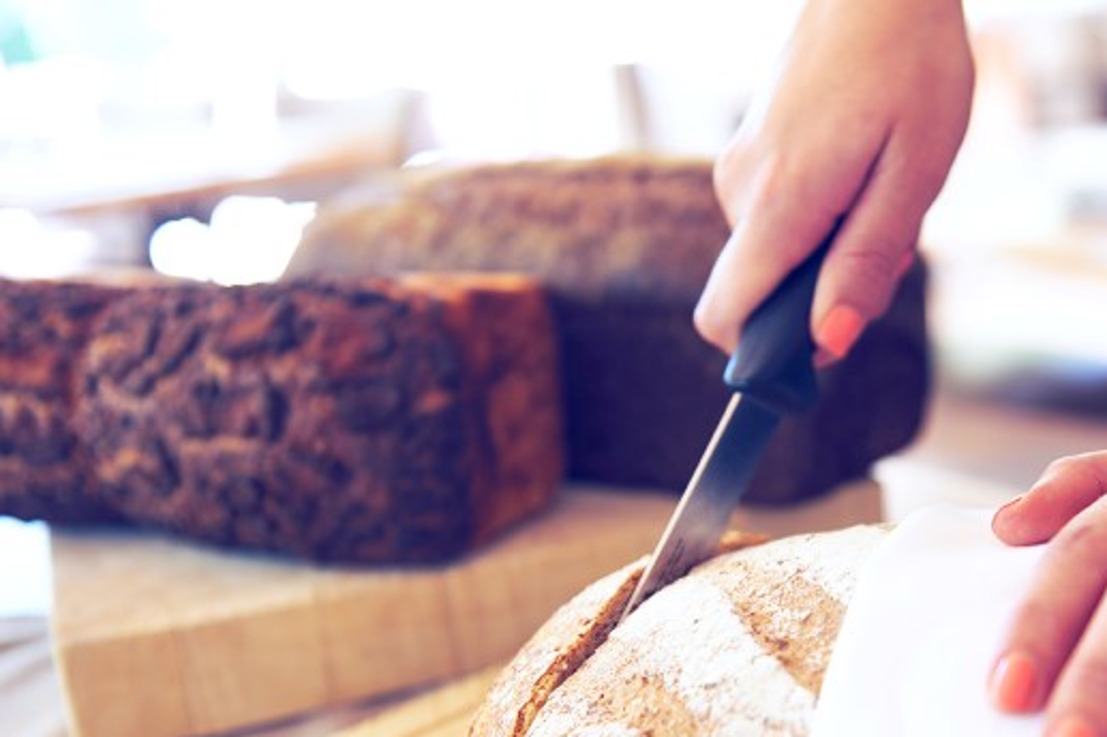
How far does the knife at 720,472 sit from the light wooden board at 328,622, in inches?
10.4 in
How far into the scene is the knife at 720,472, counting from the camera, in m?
0.661 m
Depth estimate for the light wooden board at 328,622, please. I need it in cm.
85.6 cm
